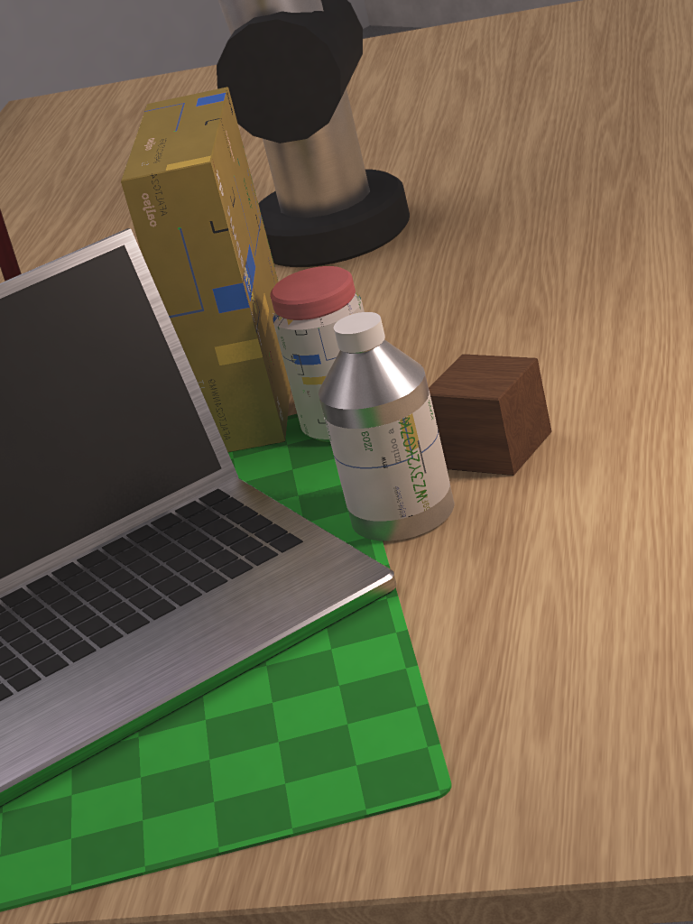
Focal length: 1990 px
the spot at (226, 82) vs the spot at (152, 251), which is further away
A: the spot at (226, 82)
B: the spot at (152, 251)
A

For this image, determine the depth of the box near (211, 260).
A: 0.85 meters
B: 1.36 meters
B

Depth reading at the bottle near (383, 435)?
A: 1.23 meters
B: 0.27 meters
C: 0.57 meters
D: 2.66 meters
A

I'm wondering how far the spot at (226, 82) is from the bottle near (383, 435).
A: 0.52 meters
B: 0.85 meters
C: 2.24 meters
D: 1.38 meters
A

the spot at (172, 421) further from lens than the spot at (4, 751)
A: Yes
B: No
A

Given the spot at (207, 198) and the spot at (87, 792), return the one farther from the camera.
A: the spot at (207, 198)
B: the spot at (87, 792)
A

